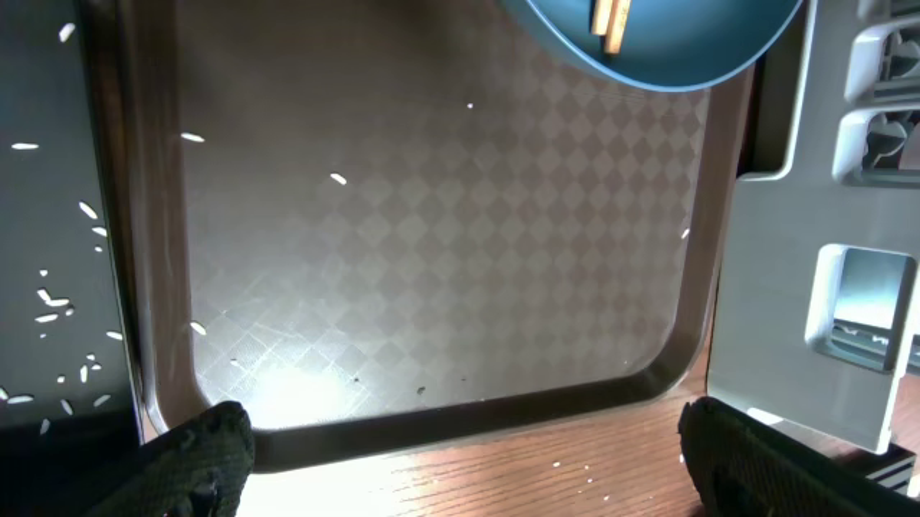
The left/right gap between the gripper fingers and the light blue cup measures 116 millimetres right.
For the fingers to point right at the light blue cup, the wrist-cam view says move up.
The camera sees the brown tray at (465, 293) at a depth of 233 millimetres.
